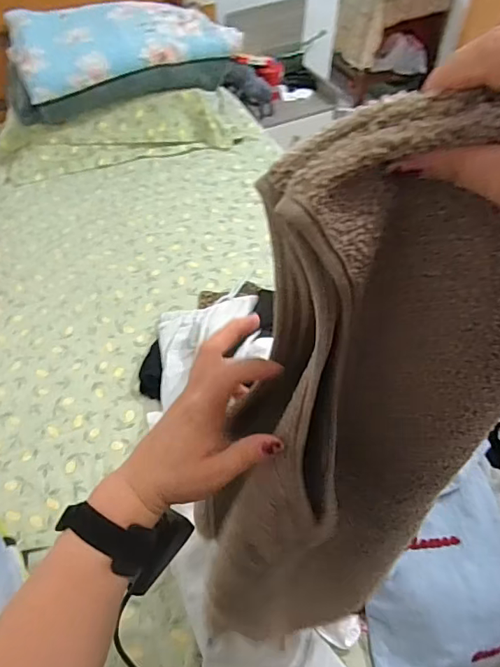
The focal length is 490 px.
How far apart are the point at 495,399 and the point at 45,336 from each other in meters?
1.00

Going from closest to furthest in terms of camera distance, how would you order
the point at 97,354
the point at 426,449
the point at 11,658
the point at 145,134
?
the point at 11,658 < the point at 426,449 < the point at 97,354 < the point at 145,134

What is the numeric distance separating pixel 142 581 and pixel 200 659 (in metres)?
0.41

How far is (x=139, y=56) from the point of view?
1507mm

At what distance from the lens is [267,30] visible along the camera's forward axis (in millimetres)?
2097

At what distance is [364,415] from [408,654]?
532 mm

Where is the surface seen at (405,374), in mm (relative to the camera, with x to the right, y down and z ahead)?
(104, 30, 346)

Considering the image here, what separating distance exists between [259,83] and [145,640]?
1.95 metres

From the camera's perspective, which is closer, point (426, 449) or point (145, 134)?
point (426, 449)

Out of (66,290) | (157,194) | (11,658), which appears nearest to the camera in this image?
(11,658)

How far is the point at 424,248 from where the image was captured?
0.29 metres

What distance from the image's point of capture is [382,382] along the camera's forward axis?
14.09 inches

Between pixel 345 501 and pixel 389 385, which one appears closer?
pixel 389 385

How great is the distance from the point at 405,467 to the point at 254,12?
6.884 ft

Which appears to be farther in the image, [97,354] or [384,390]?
[97,354]

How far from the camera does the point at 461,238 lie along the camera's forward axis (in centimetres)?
27.6

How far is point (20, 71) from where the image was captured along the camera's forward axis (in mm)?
1455

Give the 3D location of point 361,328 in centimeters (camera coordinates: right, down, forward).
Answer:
(7.2, -0.1, 33.7)

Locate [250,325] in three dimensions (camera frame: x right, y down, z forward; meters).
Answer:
(0.000, -0.004, 0.372)

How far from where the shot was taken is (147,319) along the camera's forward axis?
1.15 m

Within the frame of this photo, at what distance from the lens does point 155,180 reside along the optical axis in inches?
59.49

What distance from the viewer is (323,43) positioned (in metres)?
2.14

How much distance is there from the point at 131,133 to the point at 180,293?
691mm
